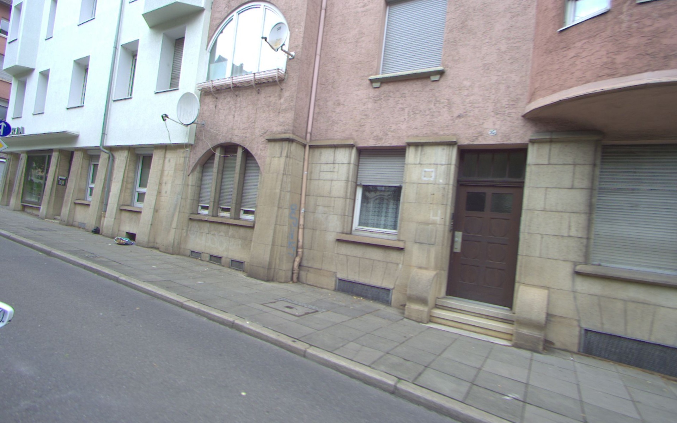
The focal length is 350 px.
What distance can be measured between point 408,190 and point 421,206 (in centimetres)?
44

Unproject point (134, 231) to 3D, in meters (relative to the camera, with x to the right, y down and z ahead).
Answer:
(-6.40, 0.32, 10.82)

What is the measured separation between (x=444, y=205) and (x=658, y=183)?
122 inches

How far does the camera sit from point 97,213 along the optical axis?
38.6 ft

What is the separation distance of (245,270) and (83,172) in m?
9.22

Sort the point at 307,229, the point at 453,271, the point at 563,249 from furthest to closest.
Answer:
the point at 307,229, the point at 453,271, the point at 563,249

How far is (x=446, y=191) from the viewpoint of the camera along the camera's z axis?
21.4 ft

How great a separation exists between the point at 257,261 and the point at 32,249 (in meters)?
5.58

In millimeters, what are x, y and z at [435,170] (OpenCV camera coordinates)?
(1828, -927, 6676)

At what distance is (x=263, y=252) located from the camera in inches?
305

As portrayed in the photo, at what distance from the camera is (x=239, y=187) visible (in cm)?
875

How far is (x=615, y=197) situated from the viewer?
215 inches

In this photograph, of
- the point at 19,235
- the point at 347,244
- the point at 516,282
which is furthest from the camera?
the point at 19,235

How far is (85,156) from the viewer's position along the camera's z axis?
1307 cm

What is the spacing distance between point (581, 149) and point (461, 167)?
6.36ft

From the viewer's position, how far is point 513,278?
6.17m

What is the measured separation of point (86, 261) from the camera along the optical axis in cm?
726

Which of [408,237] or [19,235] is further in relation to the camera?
[19,235]

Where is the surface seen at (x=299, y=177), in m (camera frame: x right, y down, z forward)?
(-0.95, -0.97, 8.09)

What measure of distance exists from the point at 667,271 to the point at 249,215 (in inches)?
314

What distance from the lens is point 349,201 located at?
303 inches
